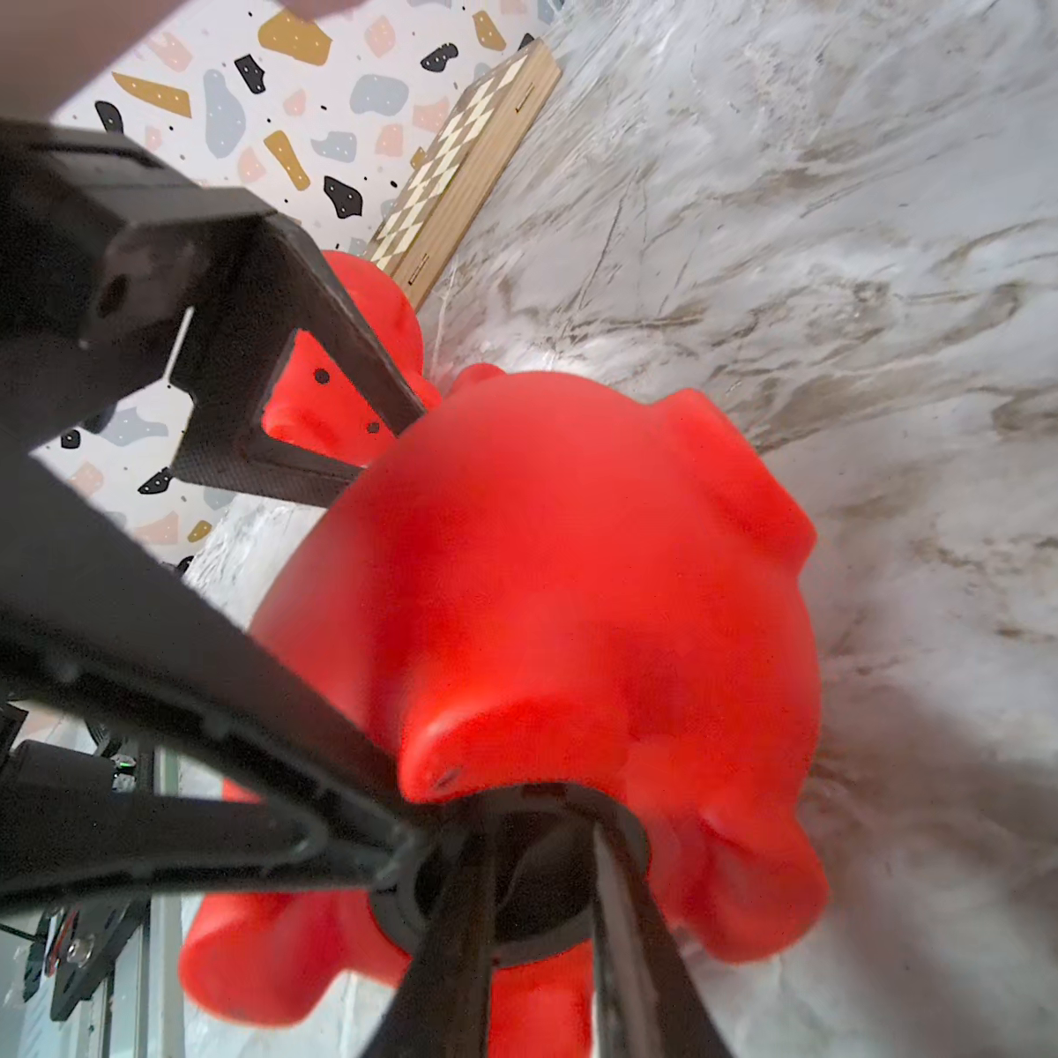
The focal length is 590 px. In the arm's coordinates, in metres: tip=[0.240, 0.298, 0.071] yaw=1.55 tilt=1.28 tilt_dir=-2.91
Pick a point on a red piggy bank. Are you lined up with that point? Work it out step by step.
Red piggy bank: at (534, 604)
Going straight down, the gripper lands at: (546, 863)
Gap right in the image ≈ 0.025 m (as if seen from straight overhead; perspective puts the point's pixel left of the landing spot)
Gap up in the image ≈ 0.019 m
Image right, in the arm's axes = (cos(yaw), sin(yaw)) = (cos(1.55), sin(1.55)) = (0.021, 1.000)
Image up, in the arm's axes = (-sin(yaw), cos(yaw)) = (-1.000, 0.021)
Move = gap right × image right + gap up × image up = 0.025 × (0.021, 1.000) + 0.019 × (-1.000, 0.021) = (-0.018, 0.025) m
New position = tip + move = (0.240, 0.298) + (-0.018, 0.025) = (0.222, 0.323) m
Distance to move = √((-0.018)² + 0.025²) = 0.031 m
Lined up (within 0.02 m)? 0.031 ≥ 0.02, so no
